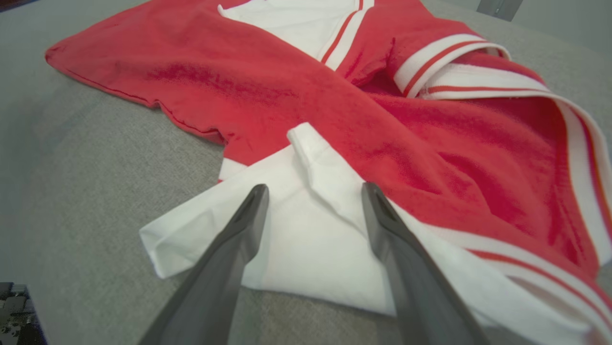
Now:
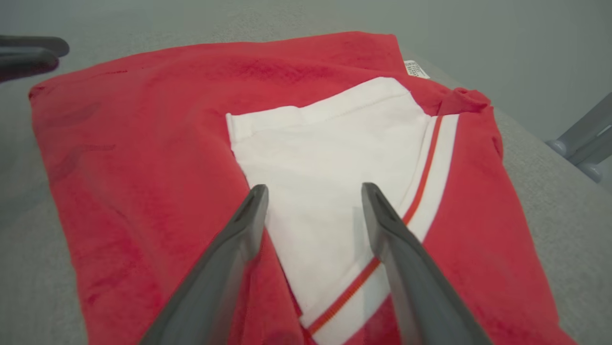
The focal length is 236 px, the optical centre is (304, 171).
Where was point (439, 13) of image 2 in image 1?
out of view
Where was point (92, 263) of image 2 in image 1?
[183, 98]
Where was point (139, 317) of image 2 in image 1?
[231, 105]
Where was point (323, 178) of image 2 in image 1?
[313, 20]
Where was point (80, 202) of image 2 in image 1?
[153, 81]
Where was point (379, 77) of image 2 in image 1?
out of view
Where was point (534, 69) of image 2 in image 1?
out of view
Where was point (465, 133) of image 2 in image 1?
out of view
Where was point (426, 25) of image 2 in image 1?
out of view
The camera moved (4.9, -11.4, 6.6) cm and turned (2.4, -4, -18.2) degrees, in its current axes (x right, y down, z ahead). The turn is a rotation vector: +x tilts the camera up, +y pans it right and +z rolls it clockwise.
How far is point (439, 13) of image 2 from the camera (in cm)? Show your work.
In image 1: out of view, so can't triangulate
Depth by eye ≈ 48.2 cm
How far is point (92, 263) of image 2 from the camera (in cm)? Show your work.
In image 1: (183, 98)
Lens distortion: too large to triangulate
Depth by eye ≈ 11.2 cm
